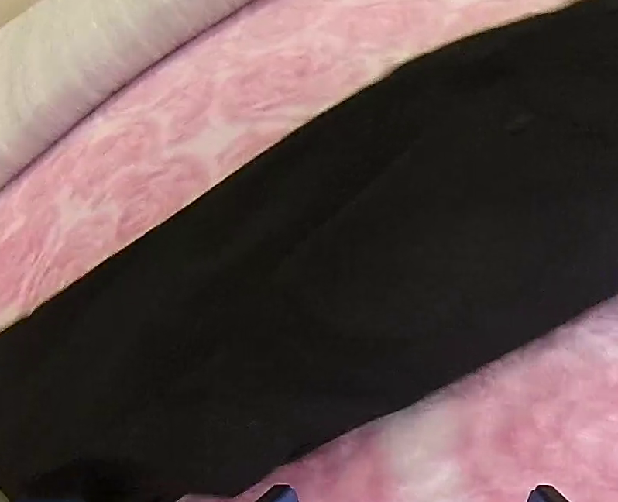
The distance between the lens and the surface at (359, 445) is 253 mm.
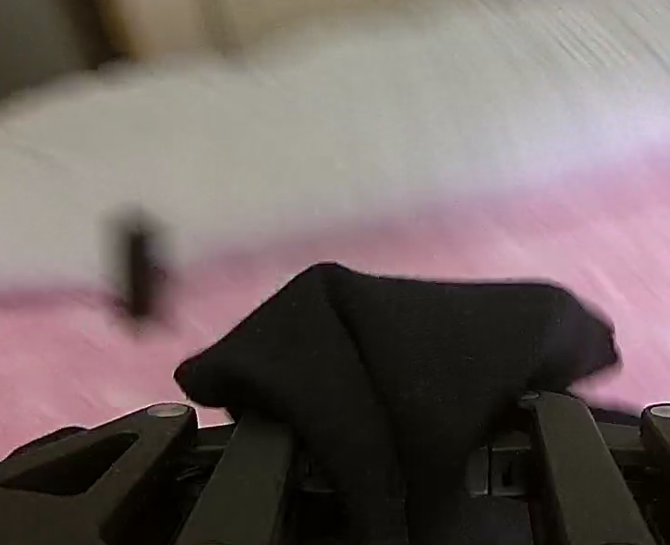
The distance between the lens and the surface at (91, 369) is 853 mm.
